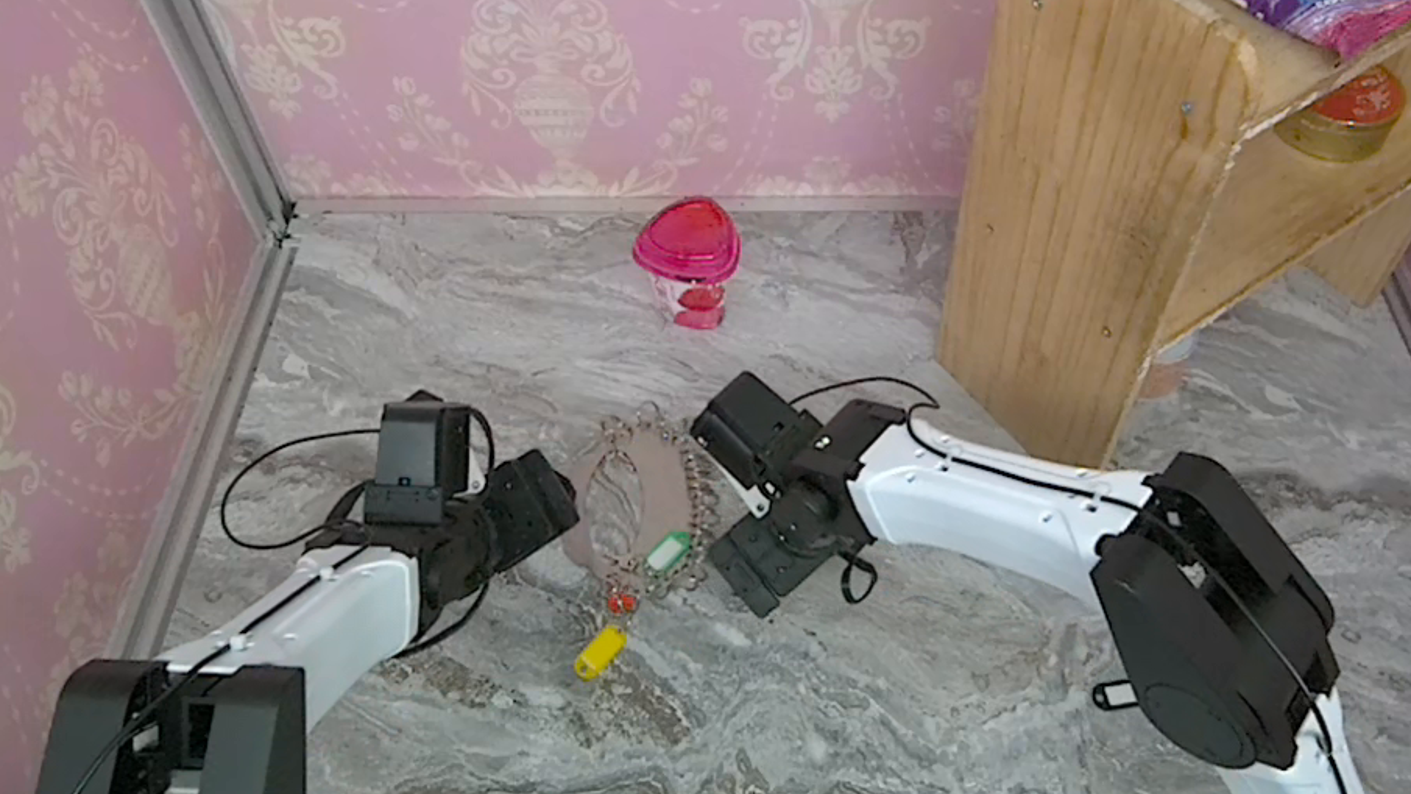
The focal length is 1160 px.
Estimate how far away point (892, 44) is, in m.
1.119
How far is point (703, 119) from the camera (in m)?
1.186
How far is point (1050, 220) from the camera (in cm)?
85.9
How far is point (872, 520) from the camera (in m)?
0.691
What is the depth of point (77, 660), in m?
0.928
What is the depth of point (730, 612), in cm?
93.8
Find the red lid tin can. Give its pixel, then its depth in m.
(1350, 124), 0.949 m
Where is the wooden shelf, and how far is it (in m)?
(1140, 169), 0.754 m
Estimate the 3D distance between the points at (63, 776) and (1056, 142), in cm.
66.9
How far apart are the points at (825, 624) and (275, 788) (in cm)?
54.0
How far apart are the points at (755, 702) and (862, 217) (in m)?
0.537
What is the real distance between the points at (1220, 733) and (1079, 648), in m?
0.379
